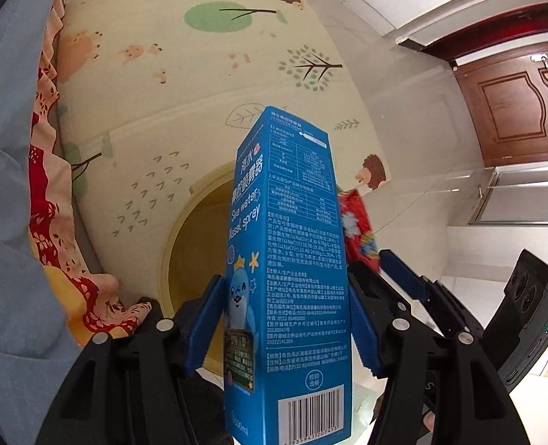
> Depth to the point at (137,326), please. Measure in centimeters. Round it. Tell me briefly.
About 25cm.
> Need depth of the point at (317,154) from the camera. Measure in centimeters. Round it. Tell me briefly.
Depth: 13cm.
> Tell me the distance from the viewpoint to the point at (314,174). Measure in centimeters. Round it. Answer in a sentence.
It's about 12cm away.
